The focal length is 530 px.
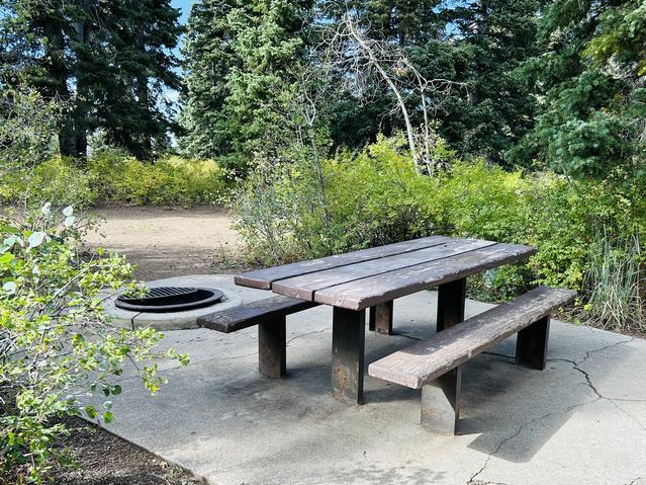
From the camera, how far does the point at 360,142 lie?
18.0 meters

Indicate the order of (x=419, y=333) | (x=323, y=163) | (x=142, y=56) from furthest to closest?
(x=142, y=56), (x=323, y=163), (x=419, y=333)

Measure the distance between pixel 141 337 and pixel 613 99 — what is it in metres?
5.53

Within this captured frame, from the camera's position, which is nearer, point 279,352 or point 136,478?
point 136,478

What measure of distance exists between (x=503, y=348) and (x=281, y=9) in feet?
49.2

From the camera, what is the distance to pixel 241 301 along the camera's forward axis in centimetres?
480

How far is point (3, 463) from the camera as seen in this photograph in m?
1.88

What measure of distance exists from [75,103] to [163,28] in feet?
19.2

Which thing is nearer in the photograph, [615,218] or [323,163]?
[615,218]

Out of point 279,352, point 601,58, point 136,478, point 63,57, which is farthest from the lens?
point 63,57

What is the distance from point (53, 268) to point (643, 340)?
4.27 metres

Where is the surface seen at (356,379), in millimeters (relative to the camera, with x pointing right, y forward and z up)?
(186, 2938, -761)

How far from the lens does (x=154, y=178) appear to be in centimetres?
1554

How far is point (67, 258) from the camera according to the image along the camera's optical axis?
6.05 ft

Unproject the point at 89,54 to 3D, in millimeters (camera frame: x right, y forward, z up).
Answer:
(-6359, 14530, 5122)

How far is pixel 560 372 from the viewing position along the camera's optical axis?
137 inches

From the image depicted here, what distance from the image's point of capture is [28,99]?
18.9 feet

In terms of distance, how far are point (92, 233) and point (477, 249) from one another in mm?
8470

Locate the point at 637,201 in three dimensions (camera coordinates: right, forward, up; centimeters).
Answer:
(274, 458, 35)

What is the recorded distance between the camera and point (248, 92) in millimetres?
16922

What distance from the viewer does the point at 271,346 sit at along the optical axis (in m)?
3.32

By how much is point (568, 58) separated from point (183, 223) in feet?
29.2

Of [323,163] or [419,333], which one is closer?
[419,333]
